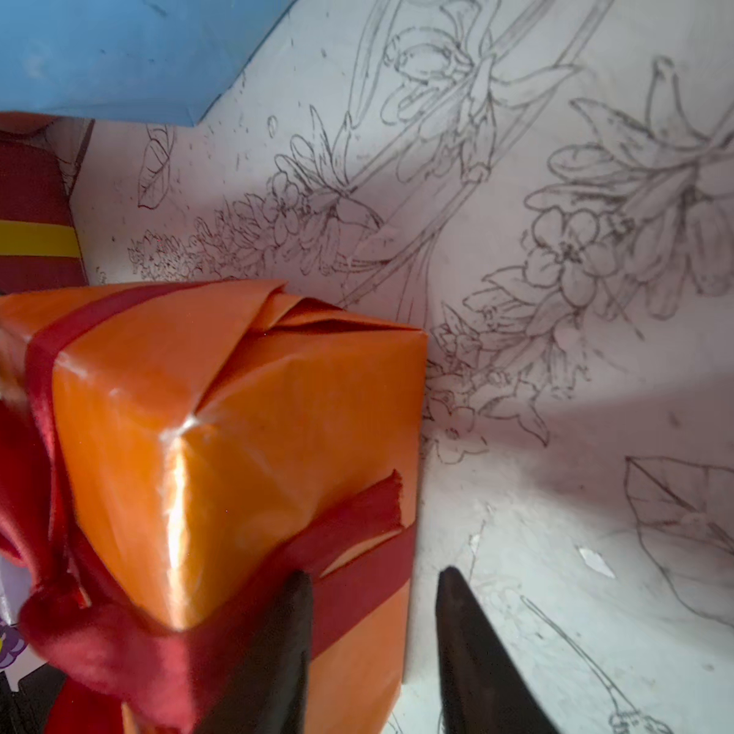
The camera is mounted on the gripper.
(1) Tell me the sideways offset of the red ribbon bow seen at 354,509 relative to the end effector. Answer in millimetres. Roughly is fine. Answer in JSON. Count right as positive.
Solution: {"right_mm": -5}
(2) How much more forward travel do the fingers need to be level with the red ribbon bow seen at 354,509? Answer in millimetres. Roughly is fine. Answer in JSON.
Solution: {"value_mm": 15}
